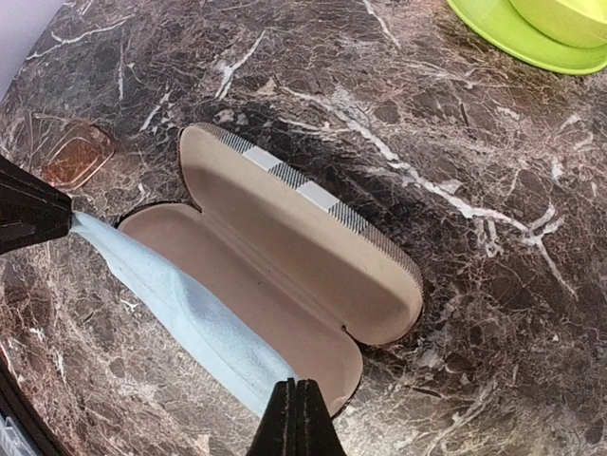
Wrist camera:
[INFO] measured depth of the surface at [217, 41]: 238 millimetres.
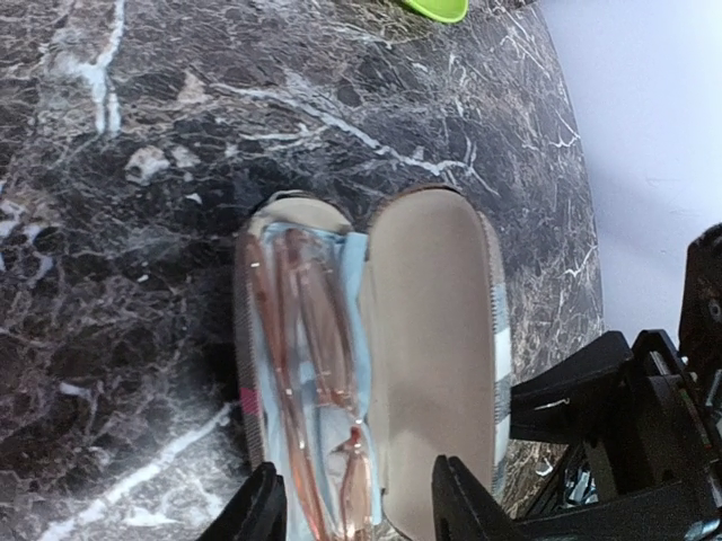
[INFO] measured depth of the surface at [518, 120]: 339 millimetres.
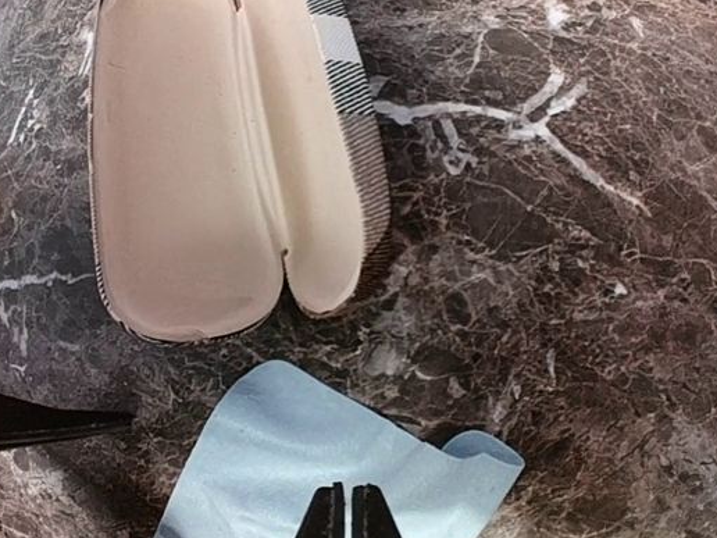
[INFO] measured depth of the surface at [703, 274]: 124 millimetres.
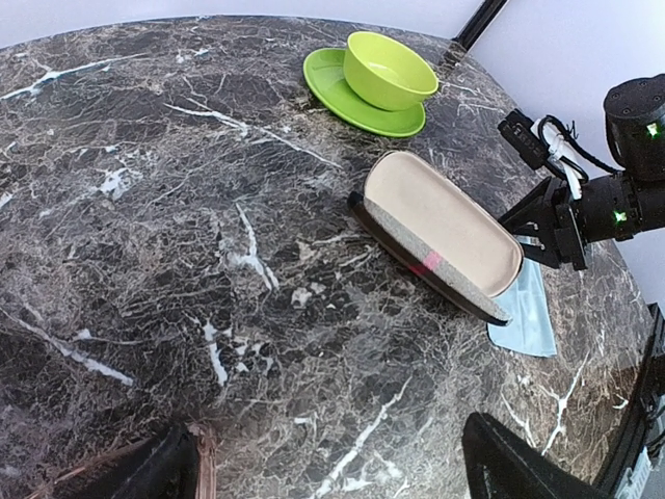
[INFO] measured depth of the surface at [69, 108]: 237 millimetres.
